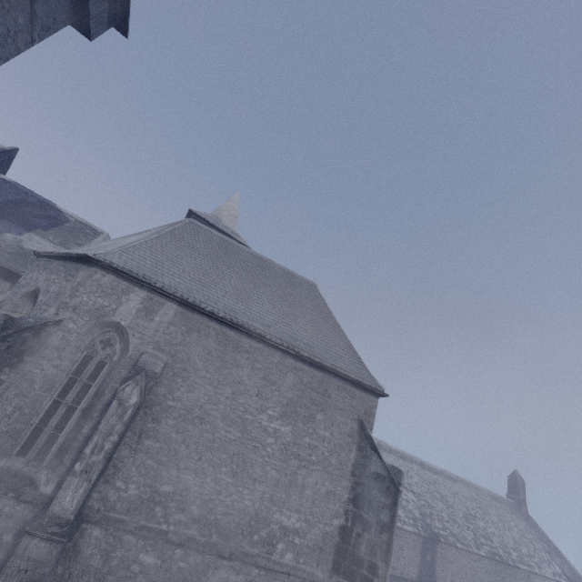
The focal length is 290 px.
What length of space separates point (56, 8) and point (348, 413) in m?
14.4

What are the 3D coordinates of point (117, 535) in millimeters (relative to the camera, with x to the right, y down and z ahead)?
(-3825, 5392, 6426)

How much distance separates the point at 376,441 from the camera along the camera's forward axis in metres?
31.0

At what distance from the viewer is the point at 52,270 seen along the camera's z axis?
8570mm

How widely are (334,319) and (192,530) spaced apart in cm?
839

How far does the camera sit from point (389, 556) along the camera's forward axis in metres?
7.54

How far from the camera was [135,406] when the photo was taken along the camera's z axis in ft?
21.4

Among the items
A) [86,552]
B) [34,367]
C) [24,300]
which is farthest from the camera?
[24,300]

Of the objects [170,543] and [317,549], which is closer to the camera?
[170,543]

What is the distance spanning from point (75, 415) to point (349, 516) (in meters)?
7.83

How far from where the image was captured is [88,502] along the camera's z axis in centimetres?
657

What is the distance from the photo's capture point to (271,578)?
7125mm

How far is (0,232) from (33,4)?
858 centimetres

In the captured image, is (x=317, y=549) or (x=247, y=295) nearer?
(x=317, y=549)

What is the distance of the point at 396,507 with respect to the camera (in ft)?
26.3

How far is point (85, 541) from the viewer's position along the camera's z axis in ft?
20.4

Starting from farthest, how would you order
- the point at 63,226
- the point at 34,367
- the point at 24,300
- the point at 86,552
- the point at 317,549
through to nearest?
1. the point at 63,226
2. the point at 24,300
3. the point at 317,549
4. the point at 34,367
5. the point at 86,552

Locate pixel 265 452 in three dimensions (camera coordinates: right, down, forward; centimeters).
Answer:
(-73, 455, 820)

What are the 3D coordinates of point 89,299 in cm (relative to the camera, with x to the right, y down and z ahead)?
(-552, 24, 797)

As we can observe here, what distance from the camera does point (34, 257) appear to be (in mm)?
11977

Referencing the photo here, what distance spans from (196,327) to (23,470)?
482 centimetres

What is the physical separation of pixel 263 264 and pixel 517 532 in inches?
1735

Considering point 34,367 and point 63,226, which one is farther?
point 63,226
